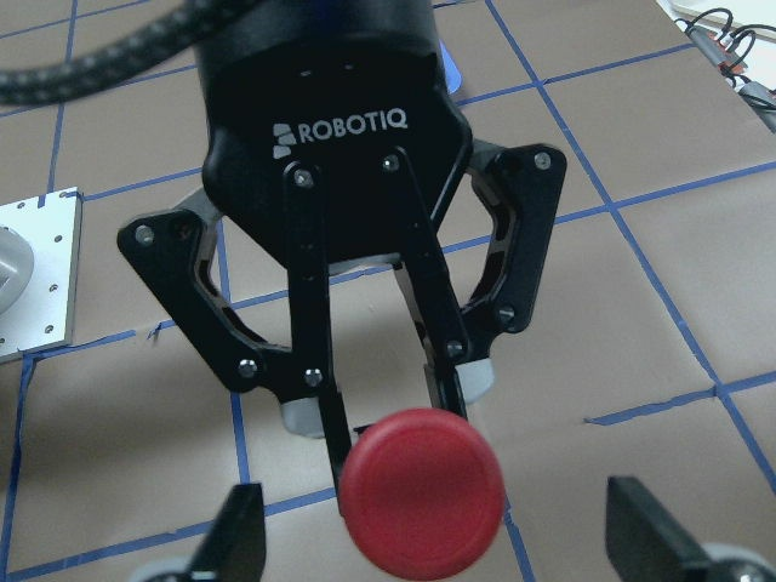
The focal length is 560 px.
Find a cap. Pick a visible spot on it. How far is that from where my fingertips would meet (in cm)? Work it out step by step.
Where the fingertips would meet: pixel (431, 494), depth ≈ 16.0 cm
Cap: pixel (420, 488), depth ≈ 13.1 cm
Forward = object depth - fingertip depth = 13.1 - 16.0 = -2.9 cm
Right of the fingertips ≈ -0.5 cm
Down from the fingertips ≈ -1.2 cm
Distance = √(forward² + right² + down²) = √((-2.9)² + (-0.5)² + (-1.2)²) = 3.2 cm
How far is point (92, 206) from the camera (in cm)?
78.6
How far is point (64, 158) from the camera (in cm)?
84.7
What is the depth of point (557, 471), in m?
0.533
